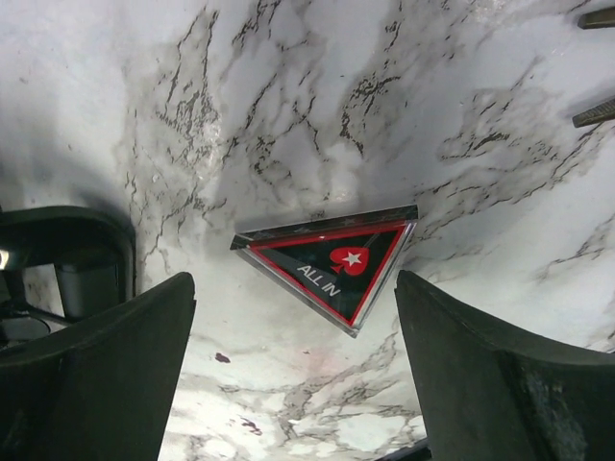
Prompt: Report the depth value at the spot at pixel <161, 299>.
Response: 0.117 m

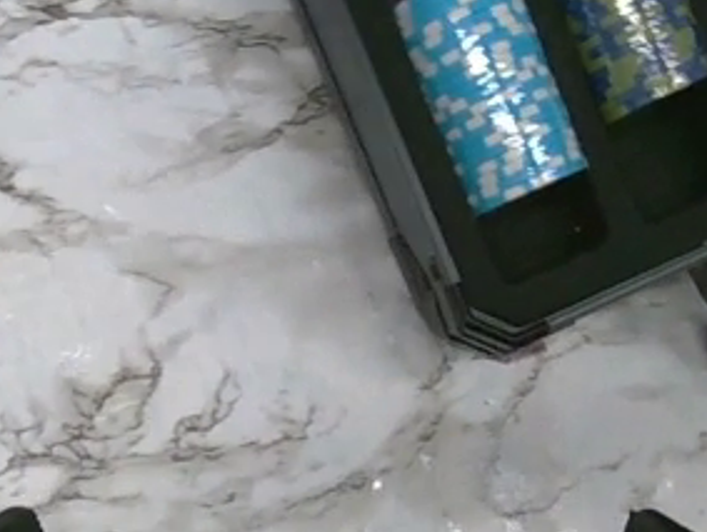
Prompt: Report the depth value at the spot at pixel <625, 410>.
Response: 0.368 m

